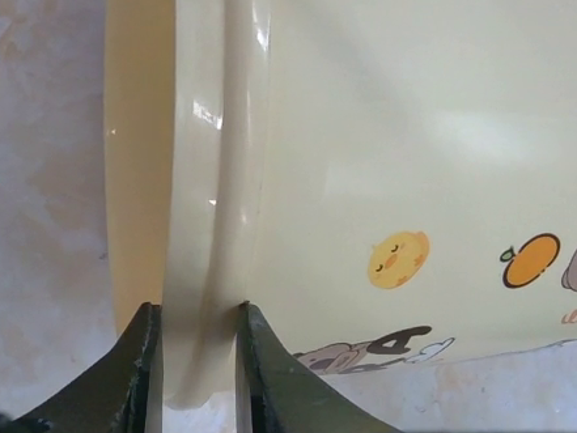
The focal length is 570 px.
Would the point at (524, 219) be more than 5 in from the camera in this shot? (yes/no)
Yes.
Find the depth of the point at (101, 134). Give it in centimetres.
About 33.8 cm.
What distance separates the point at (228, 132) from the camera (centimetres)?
About 12.9 cm.
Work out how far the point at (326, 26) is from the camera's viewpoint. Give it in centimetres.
About 13.9 cm.
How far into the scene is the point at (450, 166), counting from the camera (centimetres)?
About 15.6 cm.
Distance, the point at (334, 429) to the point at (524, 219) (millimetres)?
About 117 mm.
